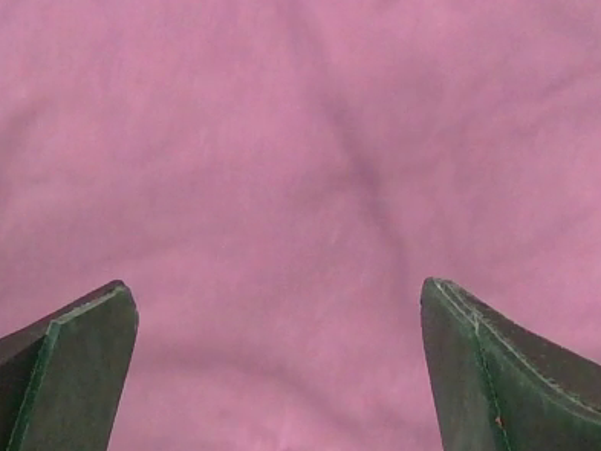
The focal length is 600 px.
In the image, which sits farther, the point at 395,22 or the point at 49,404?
the point at 395,22

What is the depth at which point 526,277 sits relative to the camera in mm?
275

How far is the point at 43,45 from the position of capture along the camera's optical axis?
270 millimetres

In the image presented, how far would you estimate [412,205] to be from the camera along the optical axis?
0.893 feet

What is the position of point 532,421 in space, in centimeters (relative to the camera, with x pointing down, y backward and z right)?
(2.6, -7.9, 3.1)

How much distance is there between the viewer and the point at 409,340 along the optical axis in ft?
0.94

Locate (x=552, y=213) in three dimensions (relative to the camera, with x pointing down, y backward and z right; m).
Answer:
(-0.005, -0.267, 0.113)

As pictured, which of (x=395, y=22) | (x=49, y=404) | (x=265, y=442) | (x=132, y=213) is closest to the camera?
(x=49, y=404)

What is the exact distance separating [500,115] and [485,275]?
7.3cm

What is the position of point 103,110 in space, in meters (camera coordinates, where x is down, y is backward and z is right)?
(-0.053, -0.275, -0.090)

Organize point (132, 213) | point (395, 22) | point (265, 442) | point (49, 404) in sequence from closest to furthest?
point (49, 404), point (395, 22), point (132, 213), point (265, 442)

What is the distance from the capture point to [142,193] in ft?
0.93

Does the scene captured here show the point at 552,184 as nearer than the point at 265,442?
Yes

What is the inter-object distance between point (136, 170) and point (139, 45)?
0.186 ft

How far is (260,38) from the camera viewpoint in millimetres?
260

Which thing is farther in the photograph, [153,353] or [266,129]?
[153,353]

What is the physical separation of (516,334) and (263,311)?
19.7cm

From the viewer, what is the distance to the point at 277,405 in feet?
1.00

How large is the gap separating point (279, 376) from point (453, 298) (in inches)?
7.43

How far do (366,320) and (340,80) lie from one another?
0.370 ft

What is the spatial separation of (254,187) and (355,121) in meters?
0.06

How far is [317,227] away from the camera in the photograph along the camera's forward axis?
27.9 cm

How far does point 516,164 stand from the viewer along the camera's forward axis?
0.863ft
